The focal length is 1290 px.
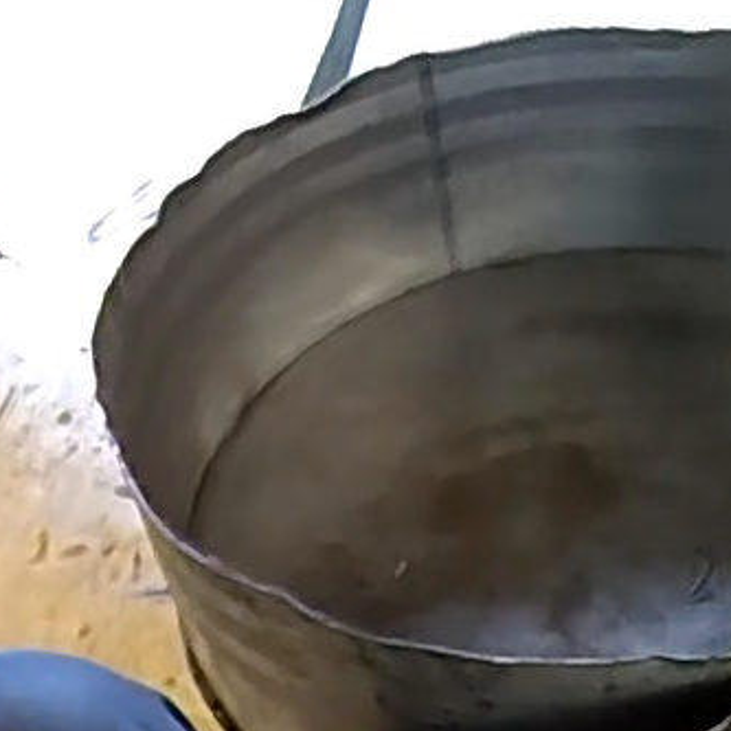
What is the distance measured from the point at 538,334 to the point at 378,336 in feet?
0.418

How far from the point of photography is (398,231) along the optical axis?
1046mm

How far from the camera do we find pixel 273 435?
3.193 feet

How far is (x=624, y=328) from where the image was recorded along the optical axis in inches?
40.33

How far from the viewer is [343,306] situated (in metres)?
1.047

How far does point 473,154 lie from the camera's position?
104.1cm

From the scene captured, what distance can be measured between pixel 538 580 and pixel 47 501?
58.7cm

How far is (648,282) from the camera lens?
1.035 m

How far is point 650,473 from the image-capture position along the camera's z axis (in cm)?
87.8

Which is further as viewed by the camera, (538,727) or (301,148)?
(301,148)

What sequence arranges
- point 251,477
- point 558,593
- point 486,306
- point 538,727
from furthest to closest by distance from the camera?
point 486,306 > point 251,477 > point 558,593 > point 538,727

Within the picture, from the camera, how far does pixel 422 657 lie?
54.7 centimetres

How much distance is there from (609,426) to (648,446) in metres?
0.050

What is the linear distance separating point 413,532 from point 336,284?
0.230 metres

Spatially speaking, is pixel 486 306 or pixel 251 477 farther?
pixel 486 306

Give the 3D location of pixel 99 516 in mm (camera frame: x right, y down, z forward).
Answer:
(-243, 142, 1229)

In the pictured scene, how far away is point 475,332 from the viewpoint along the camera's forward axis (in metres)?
1.055

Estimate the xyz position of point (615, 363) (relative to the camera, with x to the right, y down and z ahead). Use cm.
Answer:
(19.5, -0.2, 100.2)

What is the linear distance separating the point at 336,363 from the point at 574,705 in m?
0.522

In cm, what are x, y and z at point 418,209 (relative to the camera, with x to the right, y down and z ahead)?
(4.4, -12.0, 105.1)

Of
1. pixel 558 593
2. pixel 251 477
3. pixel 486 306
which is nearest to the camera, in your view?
pixel 558 593

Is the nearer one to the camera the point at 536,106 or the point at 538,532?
the point at 538,532

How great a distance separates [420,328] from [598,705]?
1.806 feet
